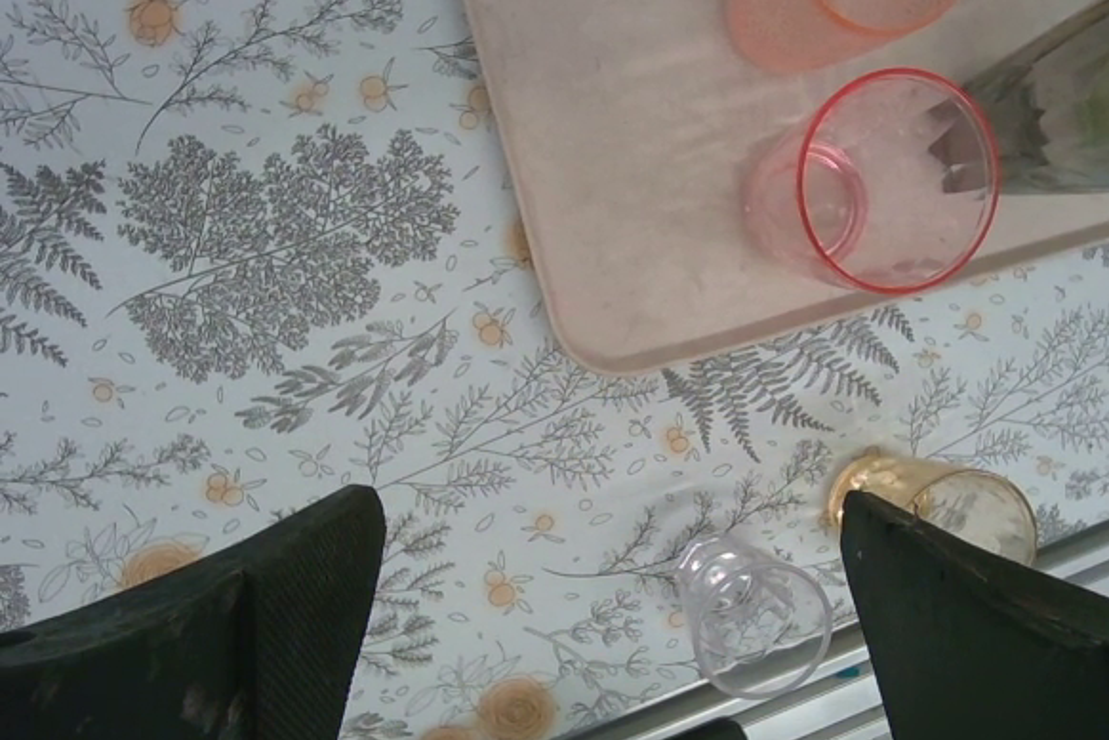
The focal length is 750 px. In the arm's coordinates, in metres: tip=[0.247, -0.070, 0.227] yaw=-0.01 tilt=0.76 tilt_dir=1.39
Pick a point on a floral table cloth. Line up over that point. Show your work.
Floral table cloth: pixel (269, 292)
Spot straight below the gripper: (540, 395)
Offset right in the image ≈ -0.123 m
Offset up in the image ≈ 0.049 m
Image right, in the arm's axes = (cos(yaw), sin(yaw)) = (cos(-0.01), sin(-0.01)) = (1.000, -0.010)
Image up, in the arm's axes = (-sin(yaw), cos(yaw)) = (0.010, 1.000)
Move = offset right * image right + offset up * image up = -0.123 * (1.000, -0.010) + 0.049 * (0.010, 1.000) = (-0.123, 0.050) m
Target = tip + move = (0.247, -0.070) + (-0.123, 0.050) = (0.124, -0.020) m
Distance to move = sqrt((-0.123)^2 + 0.050^2) = 0.133 m
Lined up before the move (within 0.02 m)? 0.133 >= 0.02, so no
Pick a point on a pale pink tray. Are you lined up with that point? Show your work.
Pale pink tray: pixel (633, 117)
Spot straight below the gripper: (540, 395)
Offset right in the image ≈ 0.045 m
Offset up in the image ≈ 0.130 m
Image right, in the arm's axes = (cos(yaw), sin(yaw)) = (cos(-0.01), sin(-0.01)) = (1.000, -0.010)
Image up, in the arm's axes = (-sin(yaw), cos(yaw)) = (0.010, 1.000)
Move = offset right * image right + offset up * image up = 0.045 * (1.000, -0.010) + 0.130 * (0.010, 1.000) = (0.046, 0.130) m
Target = tip + move = (0.247, -0.070) + (0.046, 0.130) = (0.293, 0.060) m
Distance to move = sqrt(0.046^2 + 0.130^2) = 0.138 m
Lined up (within 0.02 m)? 0.138 >= 0.02, so no
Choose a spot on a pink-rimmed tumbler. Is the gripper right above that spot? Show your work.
Pink-rimmed tumbler: pixel (873, 197)
Spot straight below the gripper: (540, 395)
Offset right in the image ≈ 0.166 m
Offset up in the image ≈ 0.097 m
Image right, in the arm's axes = (cos(yaw), sin(yaw)) = (cos(-0.01), sin(-0.01)) = (1.000, -0.010)
Image up, in the arm's axes = (-sin(yaw), cos(yaw)) = (0.010, 1.000)
Move = offset right * image right + offset up * image up = 0.166 * (1.000, -0.010) + 0.097 * (0.010, 1.000) = (0.167, 0.095) m
Target = tip + move = (0.247, -0.070) + (0.167, 0.095) = (0.414, 0.025) m
Distance to move = sqrt(0.167^2 + 0.095^2) = 0.192 m
Lined up (within 0.02 m)? 0.192 >= 0.02, so no
